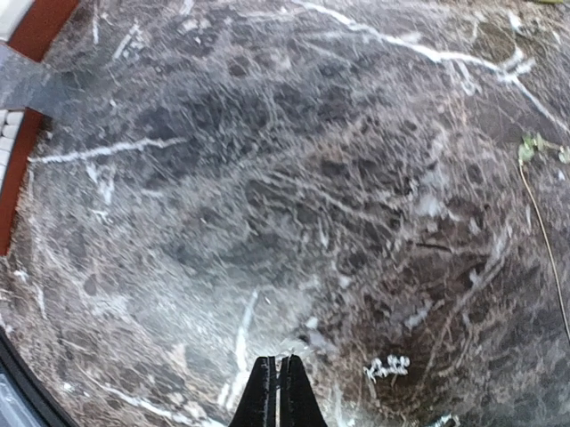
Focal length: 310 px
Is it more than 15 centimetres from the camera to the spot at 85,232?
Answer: yes
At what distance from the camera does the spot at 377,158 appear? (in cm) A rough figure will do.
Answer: The camera is 14 centimetres from the spot at 377,158.
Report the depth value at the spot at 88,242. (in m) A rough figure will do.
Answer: Roughly 0.19 metres.
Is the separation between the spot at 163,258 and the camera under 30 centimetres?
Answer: yes
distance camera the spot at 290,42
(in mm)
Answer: Close to 162 millimetres.
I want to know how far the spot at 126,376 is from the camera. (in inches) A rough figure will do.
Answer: 6 inches from the camera.
